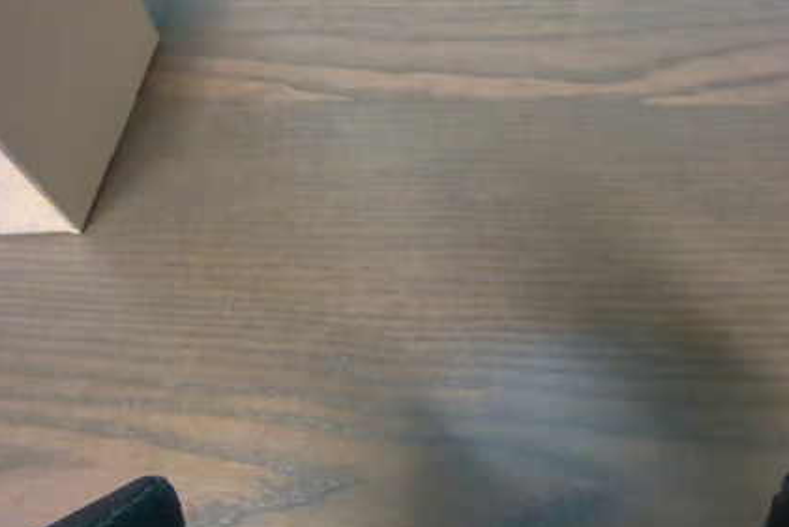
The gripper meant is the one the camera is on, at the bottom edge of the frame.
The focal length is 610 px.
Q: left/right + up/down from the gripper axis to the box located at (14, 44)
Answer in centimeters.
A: 16 cm to the left, 7 cm up.
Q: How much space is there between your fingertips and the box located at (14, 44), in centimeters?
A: 24 cm.
